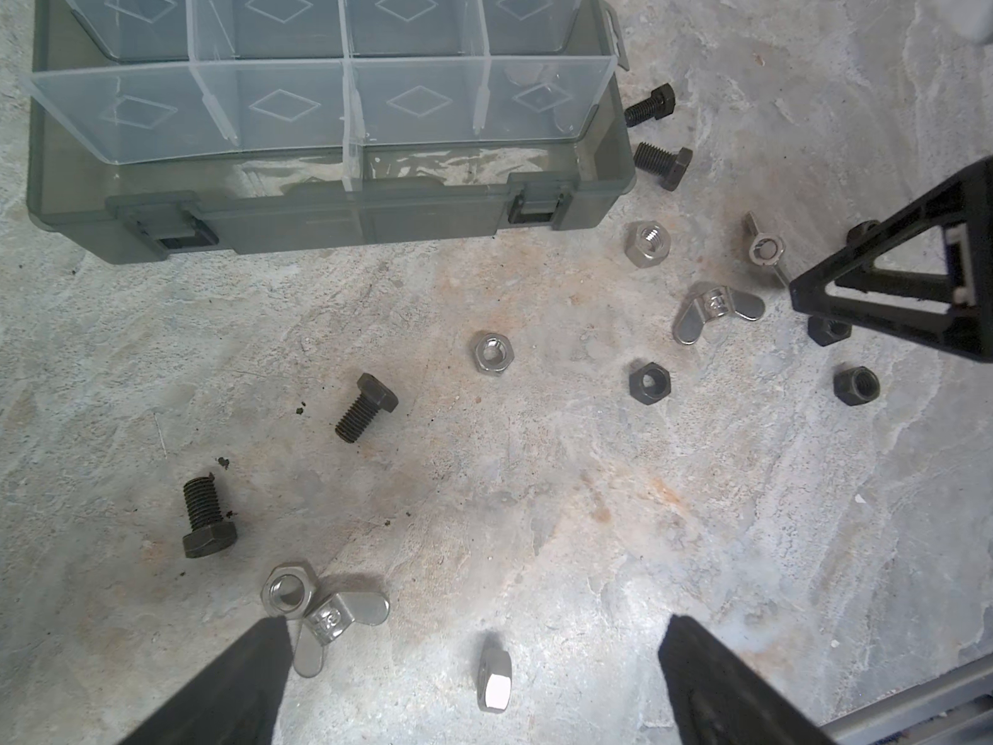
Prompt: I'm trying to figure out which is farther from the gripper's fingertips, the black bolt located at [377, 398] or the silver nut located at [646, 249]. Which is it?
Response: the silver nut

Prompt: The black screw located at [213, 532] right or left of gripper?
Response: left

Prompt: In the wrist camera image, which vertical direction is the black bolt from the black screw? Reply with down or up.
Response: up

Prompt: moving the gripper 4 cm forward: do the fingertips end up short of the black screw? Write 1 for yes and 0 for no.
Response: 1

